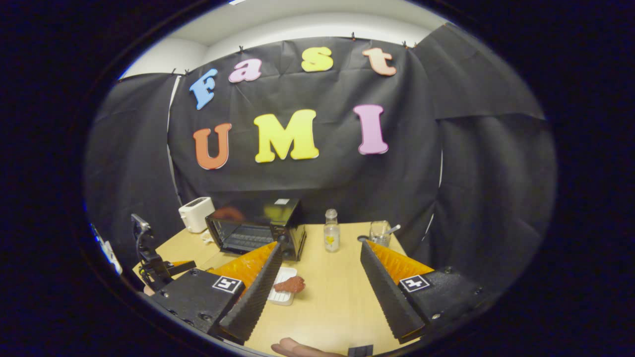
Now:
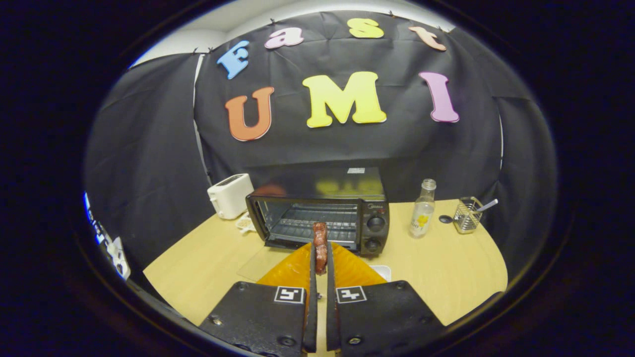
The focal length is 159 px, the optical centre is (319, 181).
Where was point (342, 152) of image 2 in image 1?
[281, 183]
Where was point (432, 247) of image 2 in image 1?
[343, 260]
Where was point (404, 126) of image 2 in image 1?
[332, 160]
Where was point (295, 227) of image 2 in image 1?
[243, 240]
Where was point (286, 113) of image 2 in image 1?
[240, 148]
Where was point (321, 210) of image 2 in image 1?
[262, 228]
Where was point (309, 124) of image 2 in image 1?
[257, 159]
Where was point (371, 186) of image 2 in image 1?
[288, 213]
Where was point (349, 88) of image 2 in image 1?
[290, 127]
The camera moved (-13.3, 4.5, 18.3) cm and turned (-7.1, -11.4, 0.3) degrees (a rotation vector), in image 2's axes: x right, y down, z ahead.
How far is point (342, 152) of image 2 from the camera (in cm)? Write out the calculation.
Same point in image 1: (281, 183)
Lens distortion: small
Without the rotation = (281, 183) rotated by (7.1, 11.4, -0.3) degrees = (313, 163)
Shift in x = 313 - 342 = -29 px
Pixels from centre = 313 - 319 = -6 px
Depth = (focal length × move right - pixels from centre × move ahead) / shift = (159 × (-13.3) - (-6) × 18.3) / (-29) = (-2114.7 - (-109.8)) / (-29) = -2004.9 / (-29) = 69.1 cm
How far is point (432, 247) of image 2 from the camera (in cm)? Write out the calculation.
Same point in image 1: (343, 260)
Lens distortion: too large to triangulate
Depth by eye ≈ 33.2 cm
